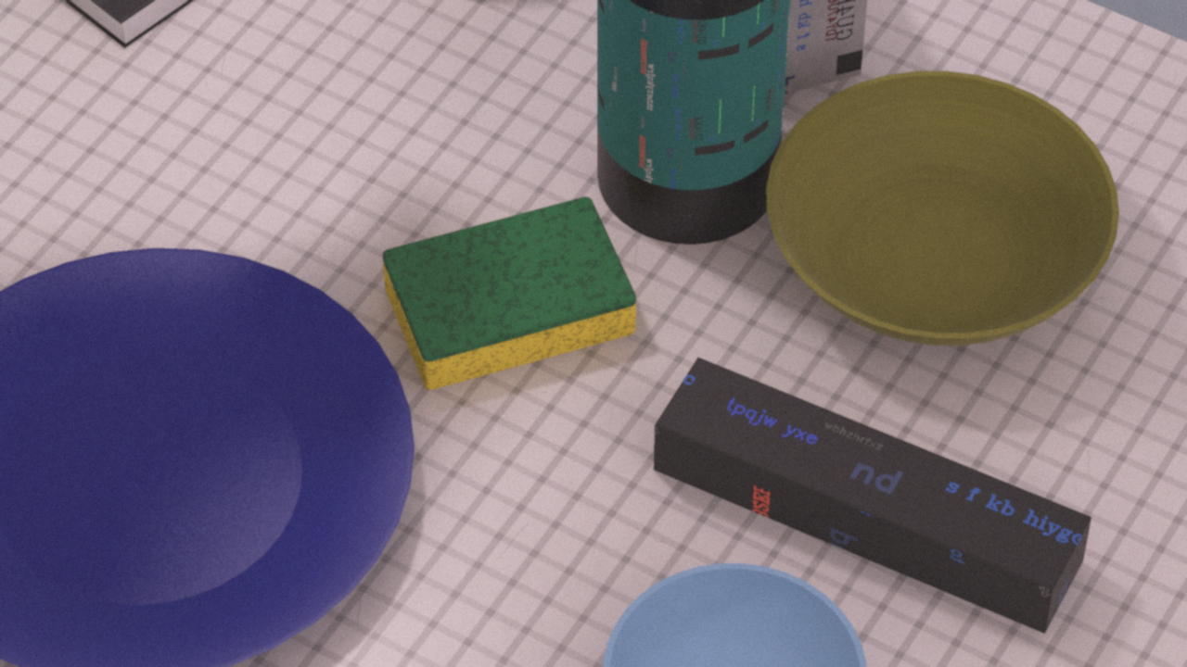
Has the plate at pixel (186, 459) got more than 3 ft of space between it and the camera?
yes
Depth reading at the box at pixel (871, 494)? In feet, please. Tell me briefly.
Close to 5 ft.
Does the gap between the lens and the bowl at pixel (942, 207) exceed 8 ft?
no
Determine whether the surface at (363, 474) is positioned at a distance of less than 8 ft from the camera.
yes
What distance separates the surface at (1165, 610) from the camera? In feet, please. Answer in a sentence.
I'd estimate 5 ft.
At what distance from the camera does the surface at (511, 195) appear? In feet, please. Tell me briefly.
Depth: 6 ft.
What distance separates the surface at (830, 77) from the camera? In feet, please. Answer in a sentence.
It's 6 ft away.
